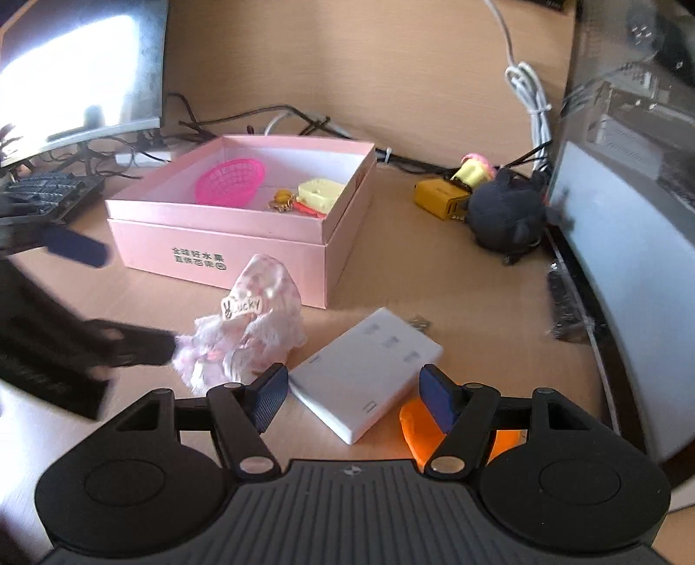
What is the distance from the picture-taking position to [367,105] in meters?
0.40

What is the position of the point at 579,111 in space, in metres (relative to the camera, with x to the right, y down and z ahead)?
(0.254, -0.203, 0.254)

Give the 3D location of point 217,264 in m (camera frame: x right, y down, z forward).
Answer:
(-0.096, -0.020, 0.216)

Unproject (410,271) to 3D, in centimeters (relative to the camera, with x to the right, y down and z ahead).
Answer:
(4.7, -1.7, 26.4)

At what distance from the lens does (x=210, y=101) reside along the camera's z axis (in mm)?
446

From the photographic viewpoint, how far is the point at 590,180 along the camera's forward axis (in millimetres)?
227

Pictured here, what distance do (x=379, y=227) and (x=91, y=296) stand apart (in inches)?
11.17

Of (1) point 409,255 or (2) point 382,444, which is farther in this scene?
(1) point 409,255

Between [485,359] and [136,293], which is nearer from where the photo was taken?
[485,359]

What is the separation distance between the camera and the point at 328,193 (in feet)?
1.01

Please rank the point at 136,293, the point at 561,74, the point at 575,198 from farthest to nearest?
the point at 561,74
the point at 575,198
the point at 136,293

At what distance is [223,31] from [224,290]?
0.45 metres

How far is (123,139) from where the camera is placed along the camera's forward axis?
1.504ft

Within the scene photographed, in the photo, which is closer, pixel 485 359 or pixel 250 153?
pixel 485 359

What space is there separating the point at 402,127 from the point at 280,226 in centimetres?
31.0

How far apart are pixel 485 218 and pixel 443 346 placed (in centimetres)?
14.0

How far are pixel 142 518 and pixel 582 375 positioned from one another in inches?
9.83

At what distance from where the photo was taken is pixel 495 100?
344 millimetres

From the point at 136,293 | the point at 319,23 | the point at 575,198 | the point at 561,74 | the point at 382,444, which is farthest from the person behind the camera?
the point at 319,23

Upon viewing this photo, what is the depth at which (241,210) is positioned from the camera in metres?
0.19

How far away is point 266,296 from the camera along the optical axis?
0.514 ft

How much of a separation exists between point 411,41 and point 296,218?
33.9cm

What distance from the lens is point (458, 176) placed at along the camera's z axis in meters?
0.35
